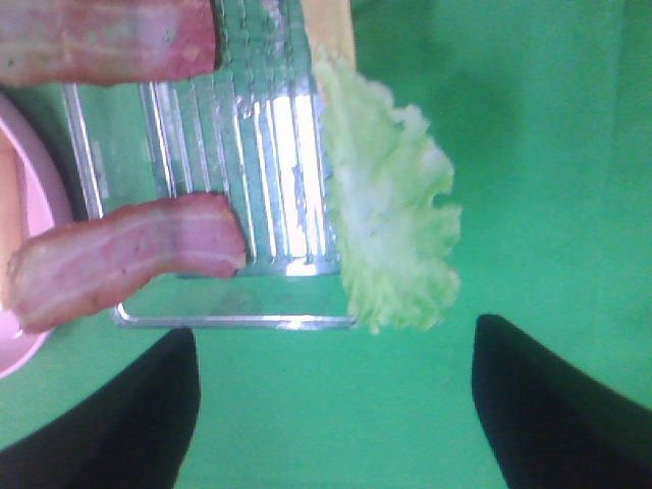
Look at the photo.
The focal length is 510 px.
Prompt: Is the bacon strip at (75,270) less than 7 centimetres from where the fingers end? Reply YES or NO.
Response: NO

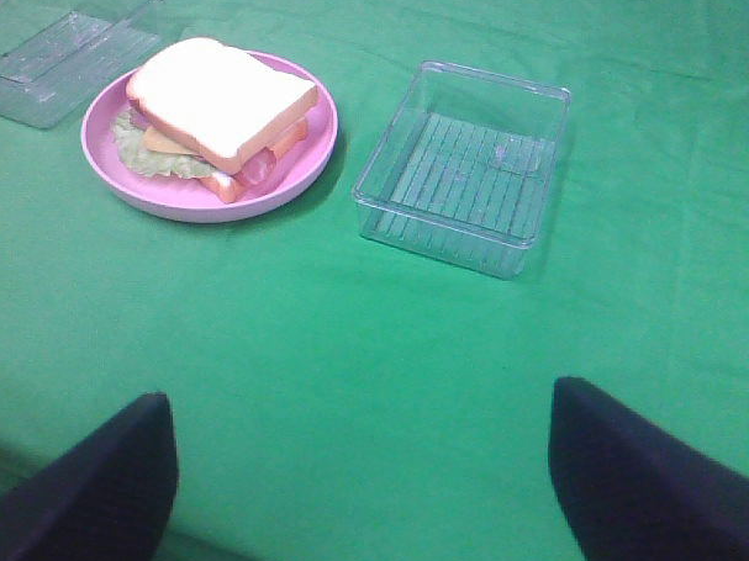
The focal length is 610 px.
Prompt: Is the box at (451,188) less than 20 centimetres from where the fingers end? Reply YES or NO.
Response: NO

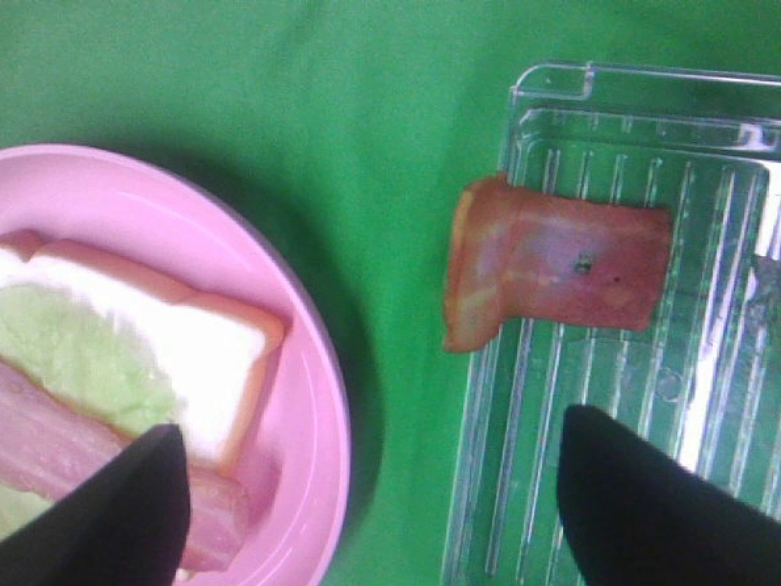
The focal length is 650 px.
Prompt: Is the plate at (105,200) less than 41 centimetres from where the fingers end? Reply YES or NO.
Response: YES

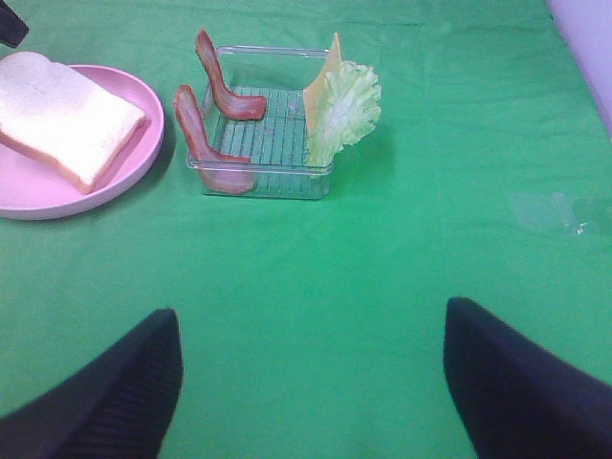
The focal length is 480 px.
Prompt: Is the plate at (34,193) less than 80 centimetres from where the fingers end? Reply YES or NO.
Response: YES

